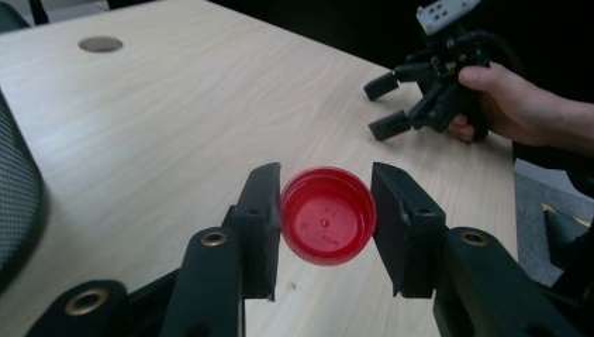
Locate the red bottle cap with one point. <325, 215>
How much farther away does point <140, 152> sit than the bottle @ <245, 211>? I can't see the bottle here.
